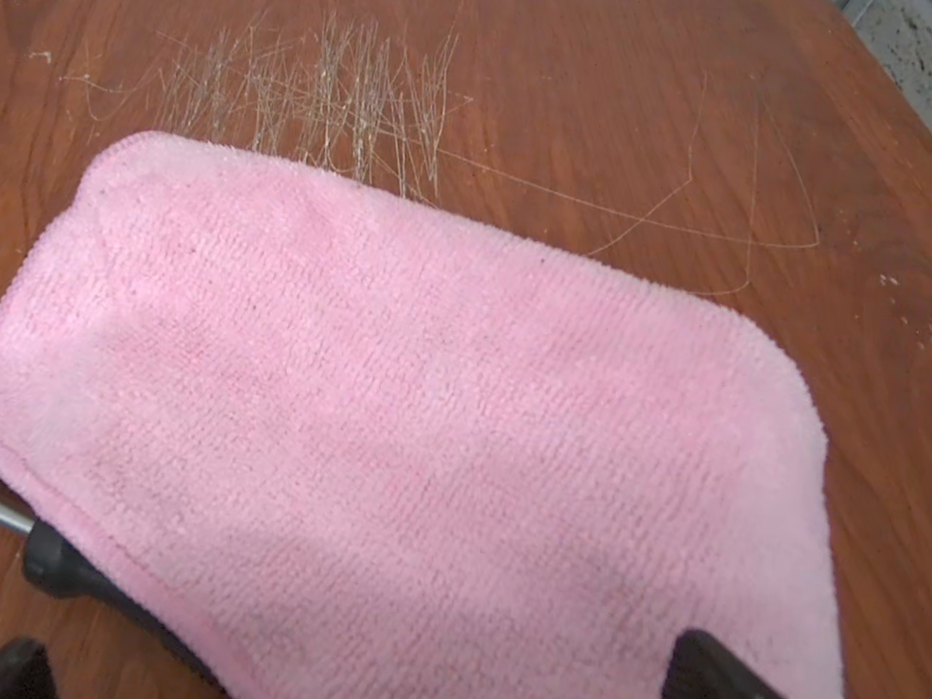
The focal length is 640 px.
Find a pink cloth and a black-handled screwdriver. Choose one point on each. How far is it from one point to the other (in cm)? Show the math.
Pink cloth: pixel (427, 460), depth ~ 14.0 cm
Black-handled screwdriver: pixel (56, 567), depth ~ 13.2 cm
Difference in the image plane ~ 8.0 cm
Depth difference = 14.0 - 13.2 = 0.8 cm
Straight-line distance = sqrt(difference in the image plane**2 + depth difference**2) = sqrt(8.0**2 + 0.8**2) = 8.0 cm
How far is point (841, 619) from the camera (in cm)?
16.3
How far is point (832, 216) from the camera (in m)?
0.258
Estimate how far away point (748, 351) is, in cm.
15.3
